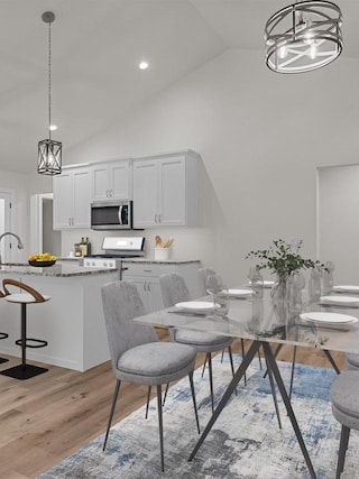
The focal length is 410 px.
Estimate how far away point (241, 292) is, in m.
2.83
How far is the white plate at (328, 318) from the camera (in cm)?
196.0
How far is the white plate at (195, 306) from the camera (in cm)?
232.8
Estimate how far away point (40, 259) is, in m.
4.20
